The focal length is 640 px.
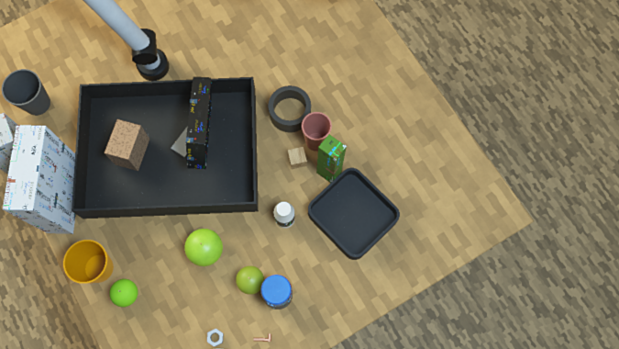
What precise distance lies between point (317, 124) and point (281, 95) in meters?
0.118

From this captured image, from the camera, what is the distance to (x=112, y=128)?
151.1 centimetres

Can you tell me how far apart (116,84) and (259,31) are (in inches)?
14.64

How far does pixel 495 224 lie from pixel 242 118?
24.74 inches

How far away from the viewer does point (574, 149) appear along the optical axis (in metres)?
2.292

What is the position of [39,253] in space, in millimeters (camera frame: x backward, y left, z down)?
(-2162, 917, 270)

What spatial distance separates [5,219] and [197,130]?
1197 millimetres

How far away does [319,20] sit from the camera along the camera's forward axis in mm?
1602

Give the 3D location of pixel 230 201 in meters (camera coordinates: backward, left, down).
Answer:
(-1.463, 0.180, 0.062)

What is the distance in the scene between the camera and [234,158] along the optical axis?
4.897ft

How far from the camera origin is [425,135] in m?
1.517

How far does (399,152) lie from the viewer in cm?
150.4

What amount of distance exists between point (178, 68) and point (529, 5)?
1.507 meters

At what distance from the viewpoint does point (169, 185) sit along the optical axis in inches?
57.94

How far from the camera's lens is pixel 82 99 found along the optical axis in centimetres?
147.0

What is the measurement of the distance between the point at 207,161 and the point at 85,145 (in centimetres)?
28.5

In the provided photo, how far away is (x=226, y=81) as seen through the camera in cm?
147.9

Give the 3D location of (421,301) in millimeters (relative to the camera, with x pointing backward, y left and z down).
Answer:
(-2133, -368, 418)
